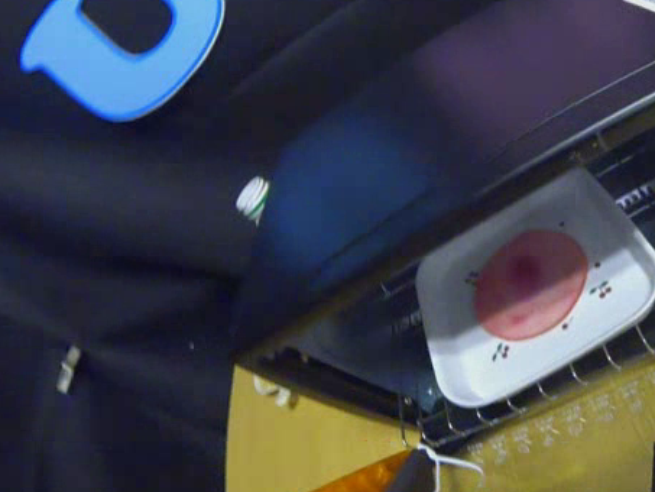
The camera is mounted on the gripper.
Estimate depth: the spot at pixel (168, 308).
About 0.859 m.

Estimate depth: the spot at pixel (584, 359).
About 0.219 m.

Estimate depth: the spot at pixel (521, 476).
About 0.274 m.

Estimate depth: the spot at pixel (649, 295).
About 0.193 m.

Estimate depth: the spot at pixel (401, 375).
About 0.331 m.

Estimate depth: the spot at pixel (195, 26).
About 0.611 m.

